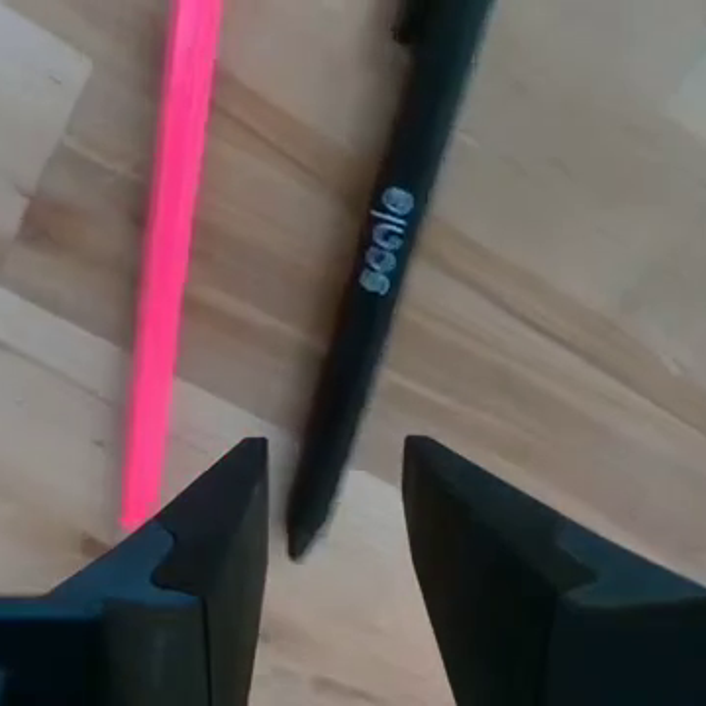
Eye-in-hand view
Gripper needs to face the pink pencil @ (167,255). What's the shift across and up/down in inches?
left by 1.2 inches, up by 1.3 inches
If we only count the gripper's forward direction, how far is the pink pencil @ (167,255) from the fingertips in inches?
about 0.7 inches
lateral offset of the black pen @ (369,295) from the gripper fingers in inches?
right by 0.2 inches
how much further does the gripper need to advance to be level with the black pen @ (369,295)
Report lengths in inches.
about 0.6 inches
